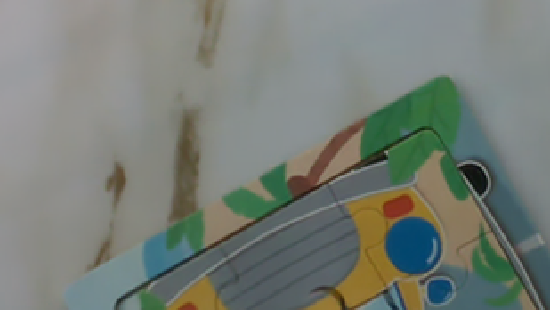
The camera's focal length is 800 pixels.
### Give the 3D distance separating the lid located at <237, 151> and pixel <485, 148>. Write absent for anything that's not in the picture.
absent

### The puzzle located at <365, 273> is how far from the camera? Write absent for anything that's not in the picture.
10.4 inches

